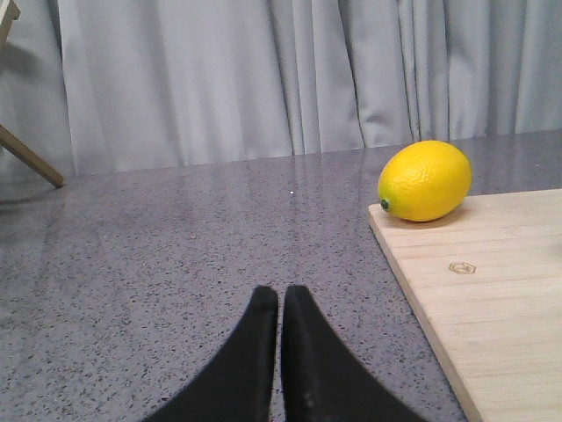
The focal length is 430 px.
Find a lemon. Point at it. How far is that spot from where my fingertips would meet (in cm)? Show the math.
Where the fingertips would meet: pixel (280, 316), depth ≈ 11.6 cm
Lemon: pixel (426, 180), depth ≈ 35.0 cm
Ahead = object depth - fingertip depth = 35.0 - 11.6 = 23.4 cm
Right of the fingertips ≈ 11.7 cm
Down from the fingertips ≈ -4.3 cm
Straight-line distance = sqrt(ahead^2 + right^2 + down^2) = sqrt(23.4^2 + 11.7^2 + (-4.3)^2) = 26.5 cm
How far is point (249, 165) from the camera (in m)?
0.70
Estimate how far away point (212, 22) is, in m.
0.68
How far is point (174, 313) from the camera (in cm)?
31.7
